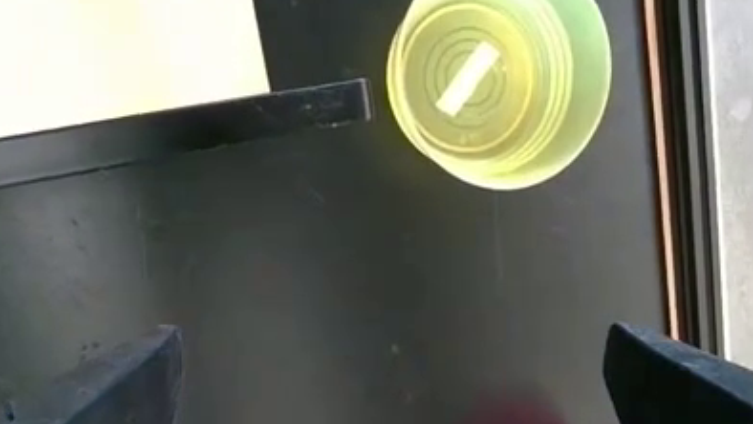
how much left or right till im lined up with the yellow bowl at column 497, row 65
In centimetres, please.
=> 7.0 to the right
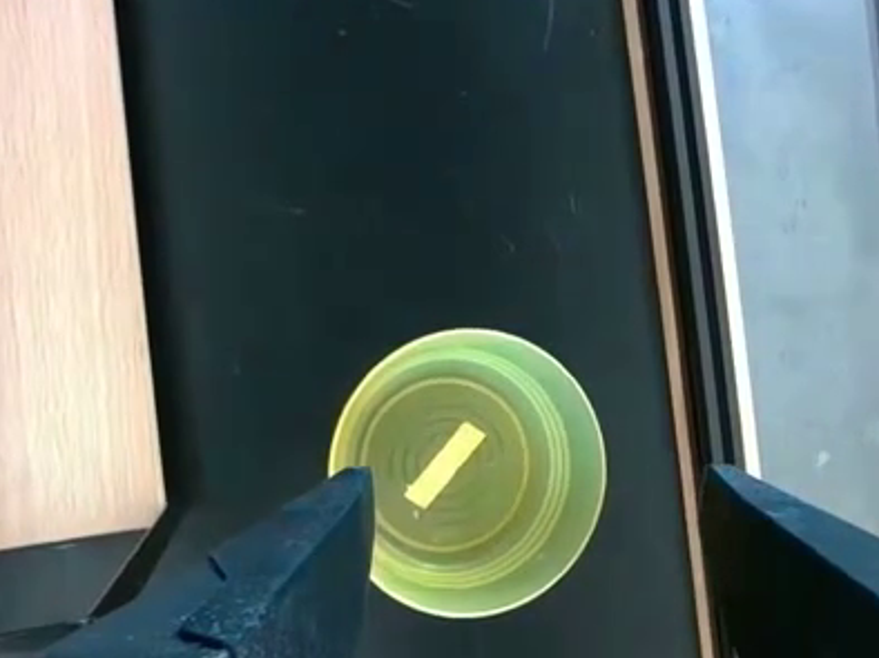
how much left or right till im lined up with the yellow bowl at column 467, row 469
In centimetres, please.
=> 2.0 to the left
